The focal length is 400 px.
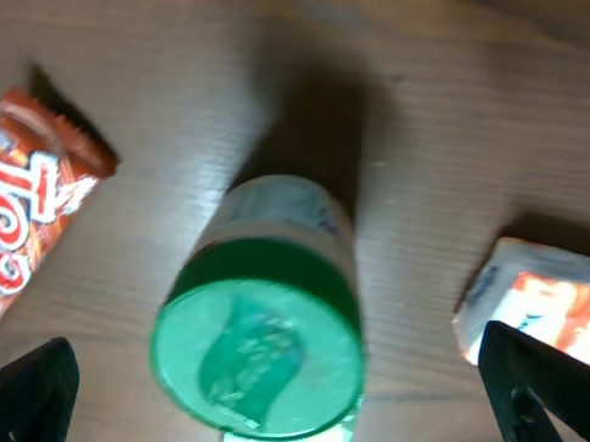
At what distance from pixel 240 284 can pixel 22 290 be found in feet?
0.59

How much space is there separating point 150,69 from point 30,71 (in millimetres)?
56

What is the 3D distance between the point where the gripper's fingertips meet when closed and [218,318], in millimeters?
25

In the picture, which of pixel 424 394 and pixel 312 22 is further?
pixel 424 394

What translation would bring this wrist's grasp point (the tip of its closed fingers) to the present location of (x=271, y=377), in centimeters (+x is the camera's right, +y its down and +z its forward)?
(-0.1, 1.3, 2.5)

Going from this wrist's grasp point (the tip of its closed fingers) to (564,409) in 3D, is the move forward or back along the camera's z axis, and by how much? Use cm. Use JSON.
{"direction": "back", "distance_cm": 2.3}

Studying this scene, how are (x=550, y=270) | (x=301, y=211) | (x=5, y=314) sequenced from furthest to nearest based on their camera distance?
(x=5, y=314)
(x=550, y=270)
(x=301, y=211)

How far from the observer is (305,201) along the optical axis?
15.2 cm

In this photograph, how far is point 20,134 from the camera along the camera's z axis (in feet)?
0.51

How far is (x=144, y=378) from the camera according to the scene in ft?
0.80

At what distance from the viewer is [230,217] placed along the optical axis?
142 millimetres

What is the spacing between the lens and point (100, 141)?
0.582ft

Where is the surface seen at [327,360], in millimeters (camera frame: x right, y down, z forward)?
(9, 40, 115)

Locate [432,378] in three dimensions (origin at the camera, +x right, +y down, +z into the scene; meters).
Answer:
(0.075, 0.087, 0.224)

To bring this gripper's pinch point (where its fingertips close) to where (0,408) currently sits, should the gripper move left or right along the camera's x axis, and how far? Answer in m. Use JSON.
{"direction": "left", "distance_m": 0.045}

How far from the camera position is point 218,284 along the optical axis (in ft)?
0.36

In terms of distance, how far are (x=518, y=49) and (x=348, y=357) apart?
12.8 cm

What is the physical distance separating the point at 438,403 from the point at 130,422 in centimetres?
19.8

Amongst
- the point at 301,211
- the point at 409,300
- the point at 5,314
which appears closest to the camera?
the point at 301,211

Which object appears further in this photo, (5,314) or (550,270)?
(5,314)

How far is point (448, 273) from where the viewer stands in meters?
0.19

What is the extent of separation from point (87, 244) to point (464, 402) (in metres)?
0.22

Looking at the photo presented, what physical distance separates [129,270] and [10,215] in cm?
6.2

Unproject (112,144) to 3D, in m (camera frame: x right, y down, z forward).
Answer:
(-0.084, -0.035, 0.178)

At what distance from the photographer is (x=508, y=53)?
152 mm

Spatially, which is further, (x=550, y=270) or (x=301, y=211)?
(x=550, y=270)

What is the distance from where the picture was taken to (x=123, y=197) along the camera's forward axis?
18.9 cm
